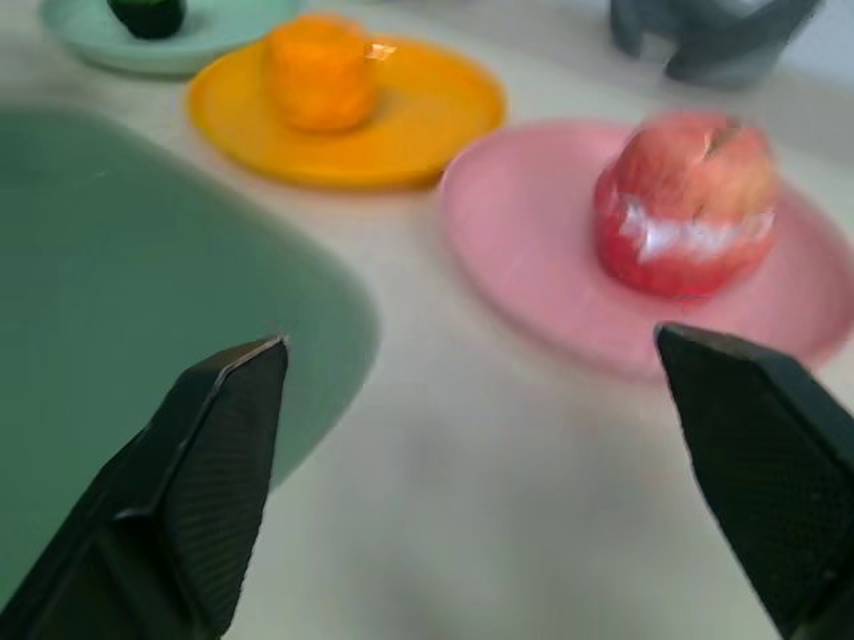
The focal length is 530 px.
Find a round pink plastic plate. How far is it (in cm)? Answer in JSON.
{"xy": [517, 210], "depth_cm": 27.9}
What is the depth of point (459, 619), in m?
0.147
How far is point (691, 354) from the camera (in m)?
0.088
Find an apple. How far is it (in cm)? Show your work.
Pixel: (683, 203)
Edges: (686, 114), (686, 298)
Apparent size = 298 - 114 = 184 px
Physical size ≈ 8.0 cm
Depth = focal length * physical size / apparent size = 530 * 8.0 / 184 = 23.0 cm
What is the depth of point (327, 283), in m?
0.238
